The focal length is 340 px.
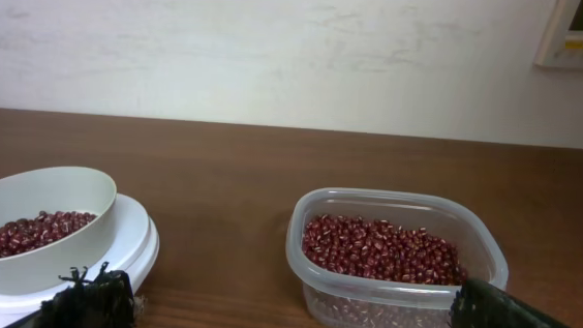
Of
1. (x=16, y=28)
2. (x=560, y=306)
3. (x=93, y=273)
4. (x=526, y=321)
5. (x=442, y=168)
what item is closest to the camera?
(x=526, y=321)

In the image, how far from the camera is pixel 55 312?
68mm

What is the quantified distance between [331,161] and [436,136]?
9.02 inches

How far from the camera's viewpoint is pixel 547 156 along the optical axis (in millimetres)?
560

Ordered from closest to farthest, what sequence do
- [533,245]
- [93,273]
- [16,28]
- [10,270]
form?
1. [10,270]
2. [93,273]
3. [533,245]
4. [16,28]

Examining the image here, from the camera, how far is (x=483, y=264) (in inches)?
9.94

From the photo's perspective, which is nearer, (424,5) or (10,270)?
(10,270)

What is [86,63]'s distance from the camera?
0.61m

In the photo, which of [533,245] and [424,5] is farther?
[424,5]

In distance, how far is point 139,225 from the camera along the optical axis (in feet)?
1.04

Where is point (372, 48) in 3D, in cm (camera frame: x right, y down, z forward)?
(13.3, -19.0, 54.9)

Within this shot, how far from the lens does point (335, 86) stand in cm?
58.5

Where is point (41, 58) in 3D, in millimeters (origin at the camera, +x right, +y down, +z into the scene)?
(-451, -191, 613)

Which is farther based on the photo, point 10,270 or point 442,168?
point 442,168

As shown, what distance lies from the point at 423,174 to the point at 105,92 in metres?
0.58

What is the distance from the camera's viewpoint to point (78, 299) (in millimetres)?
73

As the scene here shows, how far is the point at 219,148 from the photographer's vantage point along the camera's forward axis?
1.792ft

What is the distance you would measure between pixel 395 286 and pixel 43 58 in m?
0.70

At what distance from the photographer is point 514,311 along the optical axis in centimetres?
7.0

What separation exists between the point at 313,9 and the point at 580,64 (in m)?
0.43

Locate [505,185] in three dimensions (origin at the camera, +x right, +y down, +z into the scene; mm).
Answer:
(310, 31, 475)

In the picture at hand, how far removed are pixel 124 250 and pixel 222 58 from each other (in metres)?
0.39

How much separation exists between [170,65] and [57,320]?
0.59 meters
